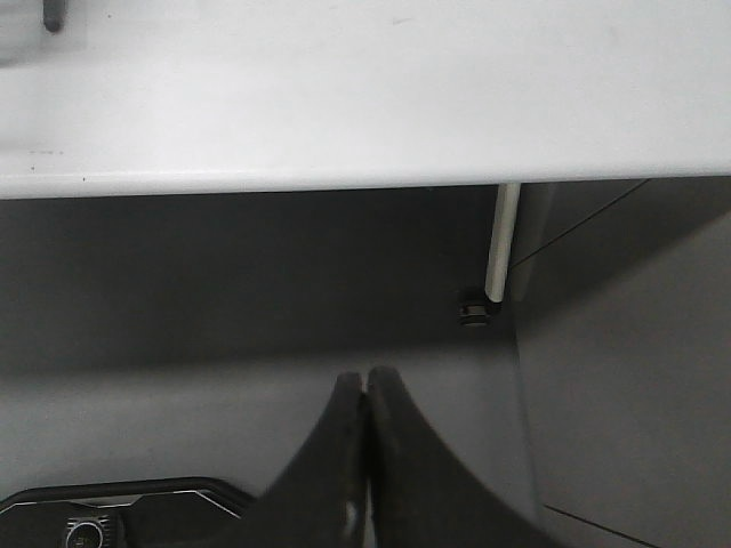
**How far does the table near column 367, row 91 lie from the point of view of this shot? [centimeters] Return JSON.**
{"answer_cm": 40.9}

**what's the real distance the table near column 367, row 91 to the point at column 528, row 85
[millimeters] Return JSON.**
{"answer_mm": 123}

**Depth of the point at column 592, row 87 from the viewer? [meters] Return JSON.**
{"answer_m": 0.433}

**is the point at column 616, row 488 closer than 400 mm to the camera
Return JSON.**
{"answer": false}

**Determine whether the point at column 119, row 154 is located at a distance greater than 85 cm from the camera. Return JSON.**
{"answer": false}

